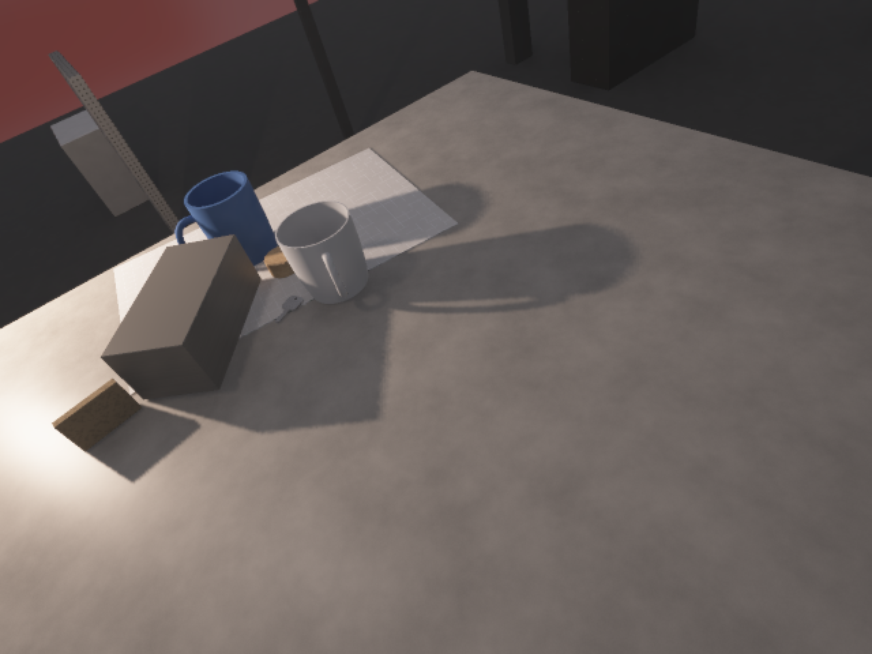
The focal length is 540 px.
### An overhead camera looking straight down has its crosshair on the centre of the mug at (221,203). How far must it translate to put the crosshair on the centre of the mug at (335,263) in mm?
195

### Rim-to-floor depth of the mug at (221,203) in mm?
110

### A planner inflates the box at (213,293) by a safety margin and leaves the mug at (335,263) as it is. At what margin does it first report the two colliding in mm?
77

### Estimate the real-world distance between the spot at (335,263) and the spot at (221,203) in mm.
203

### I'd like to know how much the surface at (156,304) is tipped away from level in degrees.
0

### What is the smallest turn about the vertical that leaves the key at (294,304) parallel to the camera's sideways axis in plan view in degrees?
62

